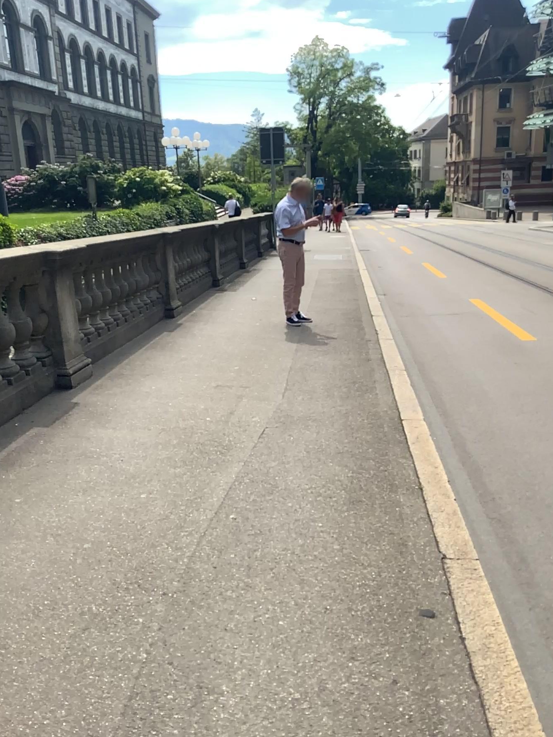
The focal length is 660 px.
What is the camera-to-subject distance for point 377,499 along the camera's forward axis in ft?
10.6

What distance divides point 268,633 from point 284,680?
0.23 metres

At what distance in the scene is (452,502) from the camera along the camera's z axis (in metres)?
3.33

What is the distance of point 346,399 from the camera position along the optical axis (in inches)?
192

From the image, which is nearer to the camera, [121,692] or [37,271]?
[121,692]

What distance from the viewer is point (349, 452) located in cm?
384

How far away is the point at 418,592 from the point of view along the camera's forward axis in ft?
8.08

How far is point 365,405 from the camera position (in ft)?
15.6

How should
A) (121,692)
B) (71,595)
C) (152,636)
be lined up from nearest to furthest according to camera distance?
(121,692), (152,636), (71,595)

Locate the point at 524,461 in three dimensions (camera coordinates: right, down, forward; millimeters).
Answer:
(1427, 536, 3837)

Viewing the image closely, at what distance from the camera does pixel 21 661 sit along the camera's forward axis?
2.08m

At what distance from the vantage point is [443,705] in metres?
1.92

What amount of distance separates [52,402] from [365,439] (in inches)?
85.7

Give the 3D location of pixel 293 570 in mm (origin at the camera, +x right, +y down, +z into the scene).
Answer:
(66, 792, 2604)

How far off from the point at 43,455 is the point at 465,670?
2.54 m

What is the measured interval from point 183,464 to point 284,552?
1.06 m

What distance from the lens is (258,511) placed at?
3.11 m

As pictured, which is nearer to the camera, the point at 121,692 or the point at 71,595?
the point at 121,692

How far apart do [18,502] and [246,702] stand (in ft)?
5.59

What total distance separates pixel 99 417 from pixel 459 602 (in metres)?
2.68

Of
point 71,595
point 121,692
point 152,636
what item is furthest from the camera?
point 71,595

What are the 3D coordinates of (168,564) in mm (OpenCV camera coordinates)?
(-431, 782, 2648)
